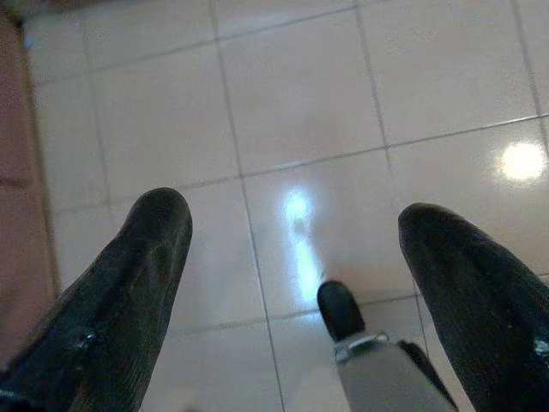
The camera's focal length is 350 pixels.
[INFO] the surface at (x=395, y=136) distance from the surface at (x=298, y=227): 25.5 cm.
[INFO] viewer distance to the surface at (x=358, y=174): 67.5 cm.
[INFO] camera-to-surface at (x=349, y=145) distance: 67.9 cm.
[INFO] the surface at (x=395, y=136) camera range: 67.0 cm.
